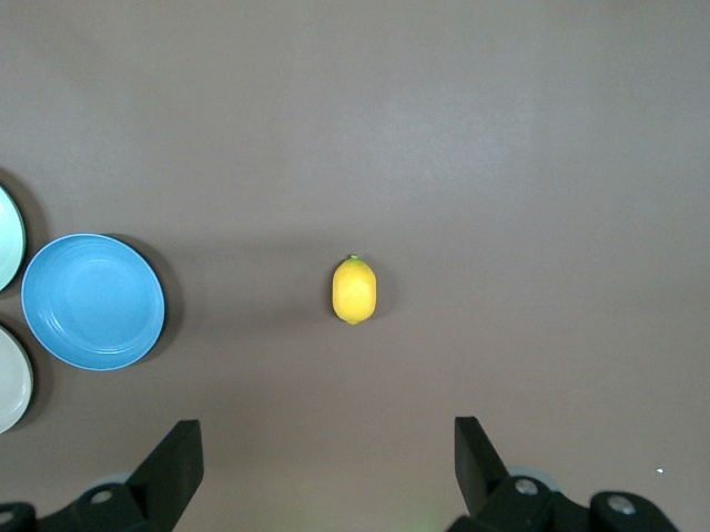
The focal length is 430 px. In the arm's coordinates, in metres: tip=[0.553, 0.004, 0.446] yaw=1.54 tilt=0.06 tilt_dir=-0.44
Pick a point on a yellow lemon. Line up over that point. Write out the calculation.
Yellow lemon: pixel (353, 279)
Where the gripper would land: (354, 257)
Error right in the image ≈ -0.001 m
Error up in the image ≈ -0.024 m
Image right, in the arm's axes = (cos(yaw), sin(yaw)) = (cos(1.54), sin(1.54)) = (0.031, 1.000)
Image up, in the arm's axes = (-sin(yaw), cos(yaw)) = (-1.000, 0.031)
Move = error right × image right + error up × image up = -0.001 × (0.031, 1.000) + (-0.024) × (-1.000, 0.031) = (0.024, -0.002) m
New position = tip + move = (0.553, 0.004) + (0.024, -0.002) = (0.577, 0.002) m
Length of the move = √(0.024² + (-0.002)²) = 0.024 m
Lined up to begin with (within 0.02 m)? 0.024 ≥ 0.02, so no
